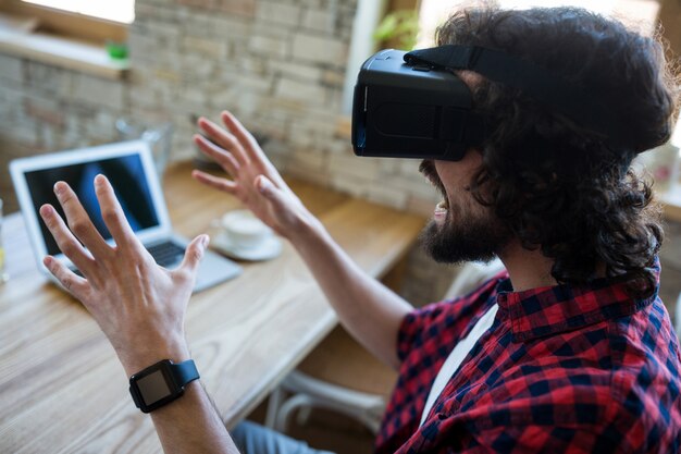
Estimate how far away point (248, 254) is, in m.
1.521
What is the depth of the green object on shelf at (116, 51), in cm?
251.2
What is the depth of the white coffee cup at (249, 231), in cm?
150.8
